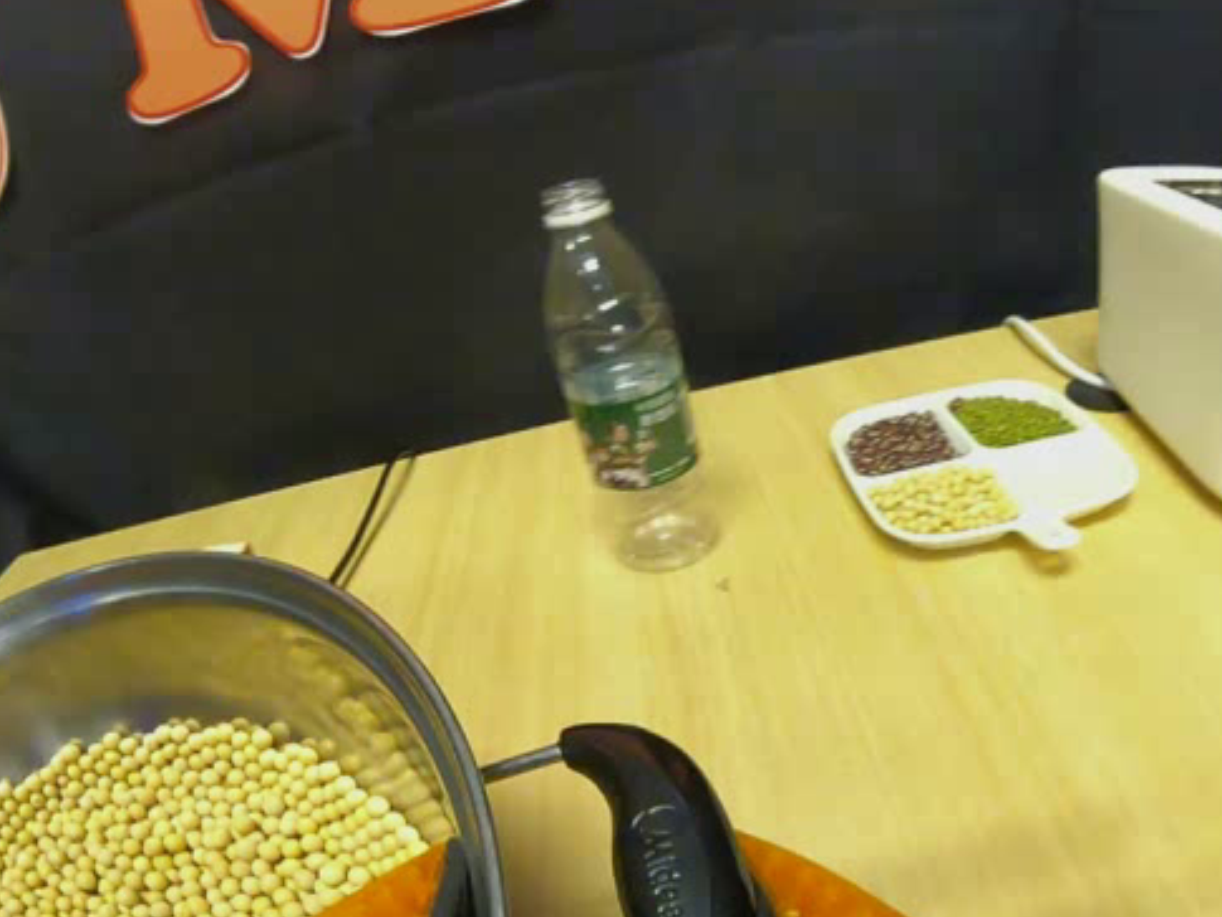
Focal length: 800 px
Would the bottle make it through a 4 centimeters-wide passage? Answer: No.
